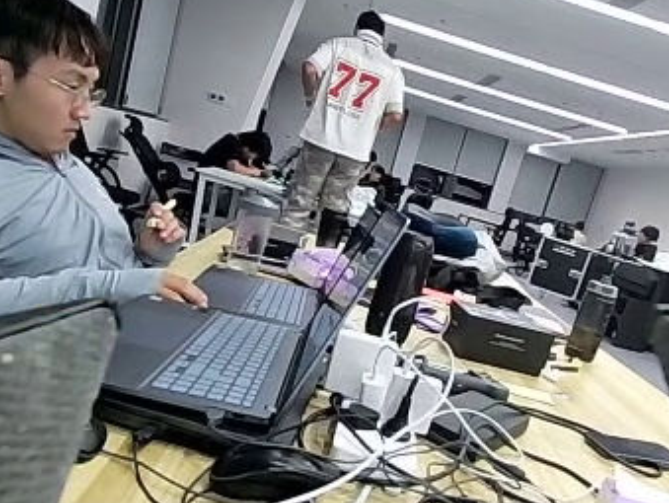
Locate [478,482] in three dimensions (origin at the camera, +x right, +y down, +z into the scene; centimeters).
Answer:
(16.4, 26.4, 64.9)

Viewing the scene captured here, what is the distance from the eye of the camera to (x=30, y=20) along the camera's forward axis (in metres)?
1.058

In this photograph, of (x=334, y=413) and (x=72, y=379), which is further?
(x=334, y=413)

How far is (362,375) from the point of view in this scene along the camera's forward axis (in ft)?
2.360

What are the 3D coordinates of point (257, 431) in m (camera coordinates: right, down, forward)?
(-0.078, 0.183, 0.603)

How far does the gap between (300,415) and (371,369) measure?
10.3cm

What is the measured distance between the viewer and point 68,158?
1214 millimetres

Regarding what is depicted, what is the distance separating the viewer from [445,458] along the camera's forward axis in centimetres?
67.9

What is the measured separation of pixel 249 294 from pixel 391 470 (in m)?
0.598

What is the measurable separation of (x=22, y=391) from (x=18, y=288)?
949 mm

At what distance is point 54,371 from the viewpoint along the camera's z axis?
77 mm

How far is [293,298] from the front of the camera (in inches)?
47.54

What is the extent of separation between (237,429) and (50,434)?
0.549 m

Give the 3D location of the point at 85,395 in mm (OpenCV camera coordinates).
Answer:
(-34, 20, 84)

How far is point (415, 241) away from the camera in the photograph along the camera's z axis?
104.8 cm

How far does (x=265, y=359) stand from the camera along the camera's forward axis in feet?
2.617

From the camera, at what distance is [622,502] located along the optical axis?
534 millimetres

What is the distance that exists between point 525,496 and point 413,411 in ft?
0.528

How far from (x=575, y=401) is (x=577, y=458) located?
1.021 feet
